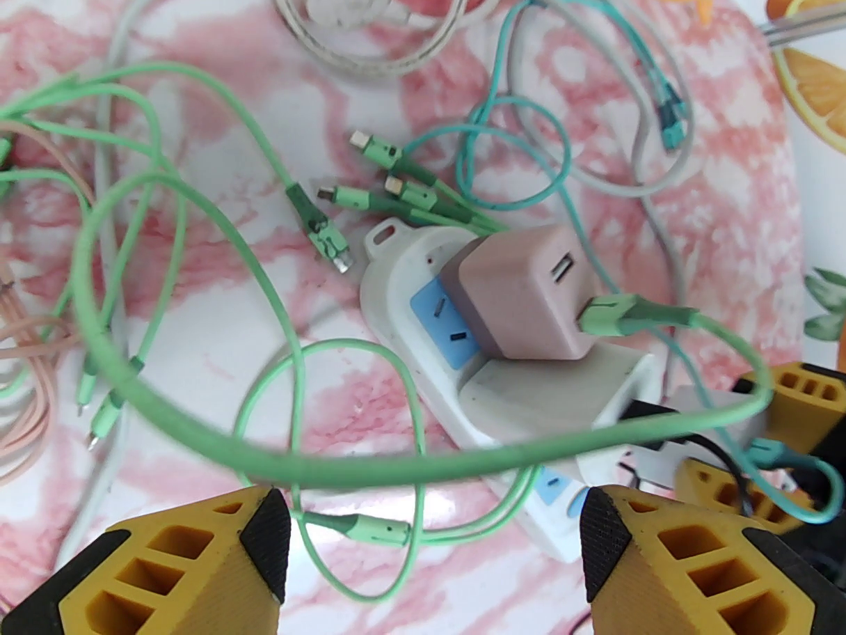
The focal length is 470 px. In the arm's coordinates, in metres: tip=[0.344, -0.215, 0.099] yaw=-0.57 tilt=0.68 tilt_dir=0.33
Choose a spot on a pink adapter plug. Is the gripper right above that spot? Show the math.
Pink adapter plug: pixel (520, 287)
Spot straight below the gripper: (300, 408)
Gap right in the image ~ 0.048 m
Gap up in the image ~ 0.046 m
Image right, in the arm's axes = (cos(yaw), sin(yaw)) = (cos(-0.57), sin(-0.57)) = (0.842, -0.540)
Image up, in the arm's axes = (-sin(yaw), cos(yaw)) = (0.540, 0.842)
Move = gap right * image right + gap up * image up = 0.048 * (0.842, -0.540) + 0.046 * (0.540, 0.842) = (0.065, 0.013) m
Target = tip + move = (0.344, -0.215) + (0.065, 0.013) = (0.409, -0.202) m
Length of the move = sqrt(0.065**2 + 0.013**2) = 0.066 m
Lined up (within 0.02 m)? 0.066 >= 0.02, so no
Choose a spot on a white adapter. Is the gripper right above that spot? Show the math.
White adapter: pixel (657, 465)
Spot straight below the gripper: (300, 408)
Gap right in the image ~ 0.131 m
Gap up in the image ~ -0.030 m
Image right, in the arm's axes = (cos(yaw), sin(yaw)) = (cos(-0.57), sin(-0.57)) = (0.842, -0.540)
Image up, in the arm's axes = (-sin(yaw), cos(yaw)) = (0.540, 0.842)
Move = gap right * image right + gap up * image up = 0.131 * (0.842, -0.540) + (-0.030) * (0.540, 0.842) = (0.094, -0.096) m
Target = tip + move = (0.344, -0.215) + (0.094, -0.096) = (0.438, -0.311) m
Length of the move = sqrt(0.094**2 + (-0.096)**2) = 0.134 m
Lined up (within 0.02 m)? 0.134 >= 0.02, so no
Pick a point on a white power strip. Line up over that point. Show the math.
White power strip: pixel (406, 306)
Spot straight below the gripper: (300, 408)
Gap right in the image ~ 0.032 m
Gap up in the image ~ 0.041 m
Image right, in the arm's axes = (cos(yaw), sin(yaw)) = (cos(-0.57), sin(-0.57)) = (0.842, -0.540)
Image up, in the arm's axes = (-sin(yaw), cos(yaw)) = (0.540, 0.842)
Move = gap right * image right + gap up * image up = 0.032 * (0.842, -0.540) + 0.041 * (0.540, 0.842) = (0.049, 0.017) m
Target = tip + move = (0.344, -0.215) + (0.049, 0.017) = (0.393, -0.198) m
Length of the move = sqrt(0.049**2 + 0.017**2) = 0.052 m
Lined up already (within 0.02 m)? 0.052 >= 0.02, so no
